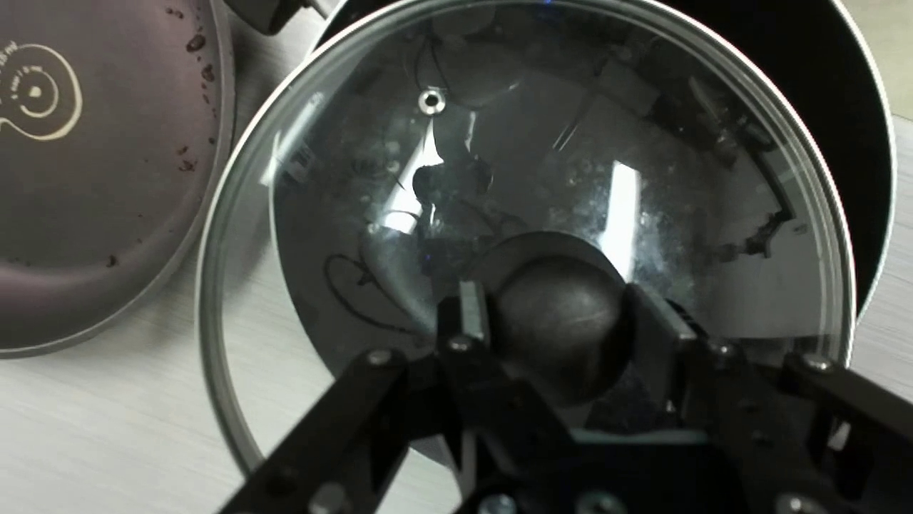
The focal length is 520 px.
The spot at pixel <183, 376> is 0.0 cm above the tabletop.
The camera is 32.2 cm above the tabletop.
